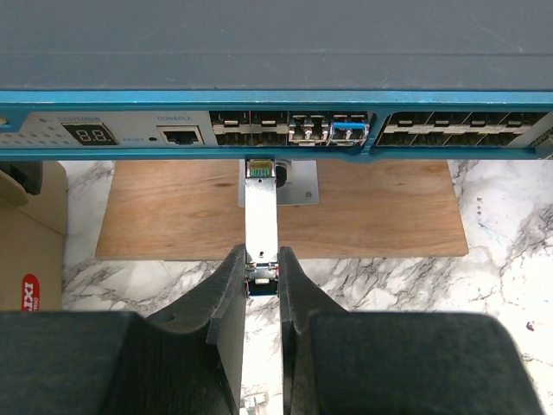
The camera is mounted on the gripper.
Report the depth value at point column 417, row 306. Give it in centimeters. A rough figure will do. 38 cm.
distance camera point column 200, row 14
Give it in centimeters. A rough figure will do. 12 cm.
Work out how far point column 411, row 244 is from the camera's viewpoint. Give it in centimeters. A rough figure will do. 39 cm.
